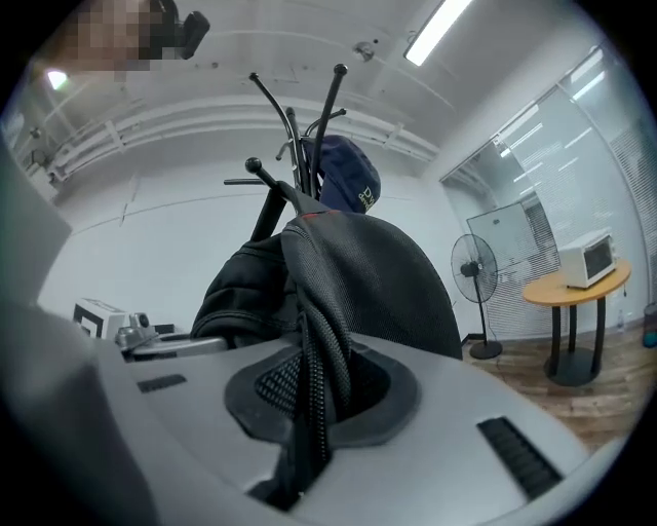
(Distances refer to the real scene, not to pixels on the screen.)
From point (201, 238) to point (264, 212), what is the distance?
120.2 centimetres

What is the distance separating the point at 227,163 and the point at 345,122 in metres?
1.246

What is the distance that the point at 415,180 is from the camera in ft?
6.759

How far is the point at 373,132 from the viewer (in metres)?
1.383

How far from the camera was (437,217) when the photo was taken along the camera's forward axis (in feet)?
6.270

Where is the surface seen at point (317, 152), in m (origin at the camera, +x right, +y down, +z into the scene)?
(-0.021, -0.192, 0.244)

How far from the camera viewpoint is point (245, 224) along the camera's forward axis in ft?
3.724

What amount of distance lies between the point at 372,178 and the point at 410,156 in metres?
2.742

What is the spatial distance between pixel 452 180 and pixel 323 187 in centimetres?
288.2

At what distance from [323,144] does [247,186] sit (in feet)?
4.272

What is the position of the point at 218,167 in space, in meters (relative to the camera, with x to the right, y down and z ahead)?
(-1.091, -0.905, 1.199)

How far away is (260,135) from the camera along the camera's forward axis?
1464 mm

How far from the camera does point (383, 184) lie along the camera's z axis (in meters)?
1.788

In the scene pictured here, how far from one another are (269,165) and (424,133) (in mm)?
2304

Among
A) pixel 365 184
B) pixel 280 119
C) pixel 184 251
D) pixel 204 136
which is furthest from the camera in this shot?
pixel 204 136

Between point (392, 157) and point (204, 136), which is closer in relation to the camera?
point (204, 136)

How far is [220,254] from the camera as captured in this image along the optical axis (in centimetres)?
101.4

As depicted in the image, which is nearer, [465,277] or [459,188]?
[465,277]

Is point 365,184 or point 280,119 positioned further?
point 280,119

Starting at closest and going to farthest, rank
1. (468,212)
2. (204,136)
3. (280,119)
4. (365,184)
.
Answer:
(365,184), (280,119), (204,136), (468,212)

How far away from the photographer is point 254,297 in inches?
6.22

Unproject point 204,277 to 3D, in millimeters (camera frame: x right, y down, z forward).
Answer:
(-892, 127, 936)

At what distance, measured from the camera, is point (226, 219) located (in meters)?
1.096
